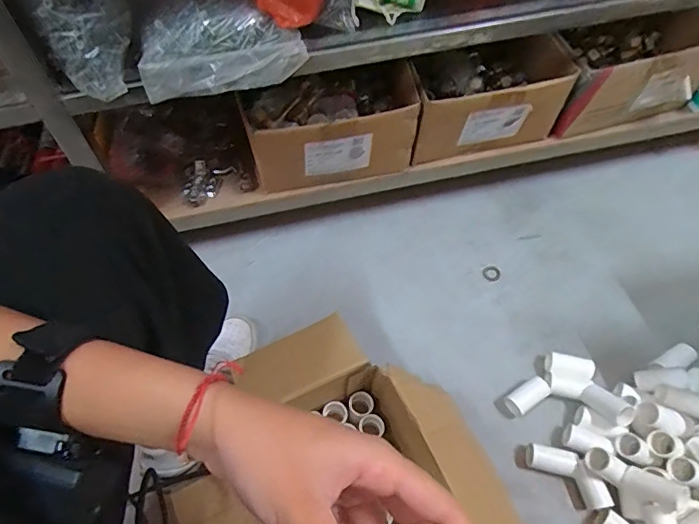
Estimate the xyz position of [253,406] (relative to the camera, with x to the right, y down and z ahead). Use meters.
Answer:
(-0.043, 0.064, 0.211)

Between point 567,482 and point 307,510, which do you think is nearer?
point 307,510

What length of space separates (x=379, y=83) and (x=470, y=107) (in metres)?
0.131

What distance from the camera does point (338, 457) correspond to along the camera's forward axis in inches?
8.12

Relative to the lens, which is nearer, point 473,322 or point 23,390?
point 23,390

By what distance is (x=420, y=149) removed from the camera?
27.43 inches

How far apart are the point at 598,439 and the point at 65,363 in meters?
0.621

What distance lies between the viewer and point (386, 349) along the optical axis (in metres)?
0.726

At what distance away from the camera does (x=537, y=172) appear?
84.6 centimetres

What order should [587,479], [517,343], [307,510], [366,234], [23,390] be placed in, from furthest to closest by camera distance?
[366,234], [517,343], [587,479], [23,390], [307,510]

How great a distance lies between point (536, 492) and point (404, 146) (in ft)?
1.526

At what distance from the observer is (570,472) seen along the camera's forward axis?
1.993ft

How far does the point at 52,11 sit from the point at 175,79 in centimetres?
11.3

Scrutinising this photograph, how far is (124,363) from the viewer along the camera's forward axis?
218mm

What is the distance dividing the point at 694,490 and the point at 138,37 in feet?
2.583

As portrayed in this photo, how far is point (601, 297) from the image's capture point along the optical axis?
0.756 metres

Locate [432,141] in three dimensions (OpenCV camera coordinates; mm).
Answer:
(114, -169, 691)

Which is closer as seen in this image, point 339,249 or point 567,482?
point 567,482

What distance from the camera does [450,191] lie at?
0.822 m

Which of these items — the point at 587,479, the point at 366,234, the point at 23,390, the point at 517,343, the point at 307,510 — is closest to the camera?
the point at 307,510

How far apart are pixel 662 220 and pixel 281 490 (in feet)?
2.802

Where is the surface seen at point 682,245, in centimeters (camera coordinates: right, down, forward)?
(52.4, -2.7, 82.0)

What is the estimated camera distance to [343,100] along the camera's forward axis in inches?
25.77
